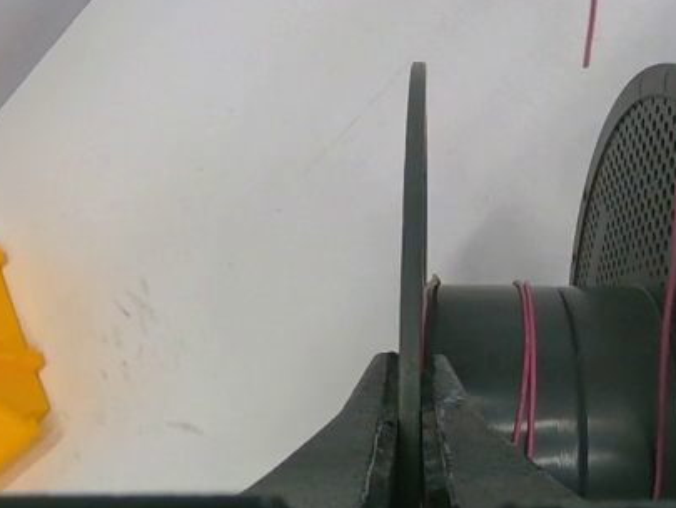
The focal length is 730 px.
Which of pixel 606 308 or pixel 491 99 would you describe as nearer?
pixel 606 308

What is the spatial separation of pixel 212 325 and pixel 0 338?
0.141 m

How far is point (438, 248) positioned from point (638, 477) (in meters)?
0.198

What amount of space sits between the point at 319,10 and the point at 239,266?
0.514 feet

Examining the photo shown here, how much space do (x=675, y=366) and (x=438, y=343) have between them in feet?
0.180

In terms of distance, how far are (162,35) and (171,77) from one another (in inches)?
1.40

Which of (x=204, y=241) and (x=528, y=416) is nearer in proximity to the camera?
(x=528, y=416)

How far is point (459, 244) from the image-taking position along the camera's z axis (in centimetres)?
34.2

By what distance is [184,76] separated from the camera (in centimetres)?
47.8

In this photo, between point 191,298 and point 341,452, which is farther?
point 191,298

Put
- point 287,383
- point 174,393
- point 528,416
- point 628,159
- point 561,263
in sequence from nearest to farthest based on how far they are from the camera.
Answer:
1. point 528,416
2. point 628,159
3. point 561,263
4. point 287,383
5. point 174,393

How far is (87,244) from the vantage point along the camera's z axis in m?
0.479

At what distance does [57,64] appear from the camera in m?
0.551

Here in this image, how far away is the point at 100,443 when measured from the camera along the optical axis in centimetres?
42.6

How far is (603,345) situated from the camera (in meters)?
0.167

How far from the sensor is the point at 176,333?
1.378 feet

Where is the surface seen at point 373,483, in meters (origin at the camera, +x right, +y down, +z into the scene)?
(0.004, 0.026, 0.080)

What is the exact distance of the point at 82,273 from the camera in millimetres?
474

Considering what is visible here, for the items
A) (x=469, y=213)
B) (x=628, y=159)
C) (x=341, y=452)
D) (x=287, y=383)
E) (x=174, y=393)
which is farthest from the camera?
(x=174, y=393)

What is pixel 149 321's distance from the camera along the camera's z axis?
0.433 metres

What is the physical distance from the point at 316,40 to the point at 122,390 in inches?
9.00

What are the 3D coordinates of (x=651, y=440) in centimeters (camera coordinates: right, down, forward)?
(7.1, 4.2, 15.6)

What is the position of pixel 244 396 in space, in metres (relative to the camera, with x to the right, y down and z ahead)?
(-0.048, 0.074, 0.383)
